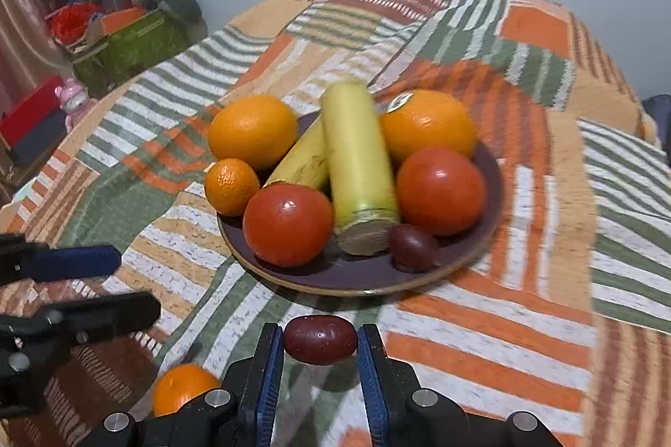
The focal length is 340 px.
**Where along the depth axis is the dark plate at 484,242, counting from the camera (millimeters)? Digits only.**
161

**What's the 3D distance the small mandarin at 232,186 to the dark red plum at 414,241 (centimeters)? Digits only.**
10.9

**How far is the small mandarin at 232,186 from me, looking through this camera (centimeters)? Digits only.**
19.3

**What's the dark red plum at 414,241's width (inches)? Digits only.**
1.0

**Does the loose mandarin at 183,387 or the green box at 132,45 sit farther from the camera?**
green box

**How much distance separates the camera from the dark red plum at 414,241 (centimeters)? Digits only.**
15.9

